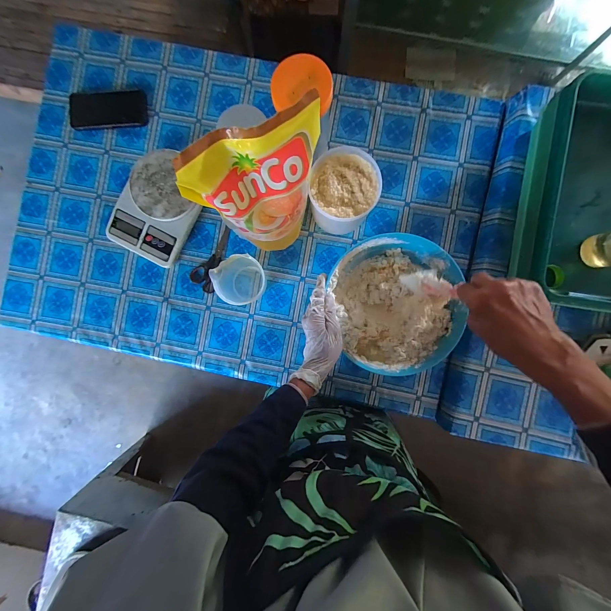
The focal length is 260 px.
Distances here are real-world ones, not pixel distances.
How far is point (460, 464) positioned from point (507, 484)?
0.21 m

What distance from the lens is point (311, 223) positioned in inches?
22.20

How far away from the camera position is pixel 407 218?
55.8 cm

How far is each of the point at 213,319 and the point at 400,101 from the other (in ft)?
2.00

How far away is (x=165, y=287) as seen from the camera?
0.57 m

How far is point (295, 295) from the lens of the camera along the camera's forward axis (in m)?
0.57

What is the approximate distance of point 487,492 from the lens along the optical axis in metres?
1.28

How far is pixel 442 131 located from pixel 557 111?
17.9cm

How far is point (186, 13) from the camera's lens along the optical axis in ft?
2.73

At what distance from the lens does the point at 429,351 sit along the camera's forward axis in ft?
1.59

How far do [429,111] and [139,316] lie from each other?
2.474 feet

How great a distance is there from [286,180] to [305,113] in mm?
82

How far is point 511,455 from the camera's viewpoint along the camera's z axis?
127.0cm

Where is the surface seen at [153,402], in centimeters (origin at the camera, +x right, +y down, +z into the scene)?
(-73.1, 46.5, 126.8)

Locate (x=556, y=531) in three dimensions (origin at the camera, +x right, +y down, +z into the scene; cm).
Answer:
(110.6, 99.6, 116.0)

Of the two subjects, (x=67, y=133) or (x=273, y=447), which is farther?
(x=67, y=133)

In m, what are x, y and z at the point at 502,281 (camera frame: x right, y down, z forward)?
(0.220, -0.026, 0.295)

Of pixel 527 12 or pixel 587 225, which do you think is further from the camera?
pixel 527 12

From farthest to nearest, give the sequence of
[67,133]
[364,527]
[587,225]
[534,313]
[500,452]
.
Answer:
1. [500,452]
2. [67,133]
3. [587,225]
4. [534,313]
5. [364,527]

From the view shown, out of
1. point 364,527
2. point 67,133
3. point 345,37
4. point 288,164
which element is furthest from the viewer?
point 345,37

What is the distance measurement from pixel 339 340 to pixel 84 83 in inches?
30.32

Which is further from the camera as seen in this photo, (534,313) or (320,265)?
(320,265)

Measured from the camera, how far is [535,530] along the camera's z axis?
3.907ft
